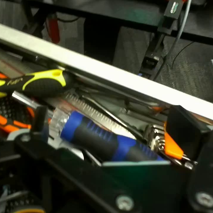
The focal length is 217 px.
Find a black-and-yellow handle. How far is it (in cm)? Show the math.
Pixel: (42, 83)
Endpoints: (29, 73), (33, 96)
Size in the image = √((33 - 29)² + (96 - 73)²) = 23 px
Physical size ≈ 3.2 cm
Depth = focal length · physical size / size in the image = 217 · 3.2 / 23 = 30.2 cm
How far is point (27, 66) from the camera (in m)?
0.329
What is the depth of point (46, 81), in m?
0.287
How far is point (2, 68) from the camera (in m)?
0.323
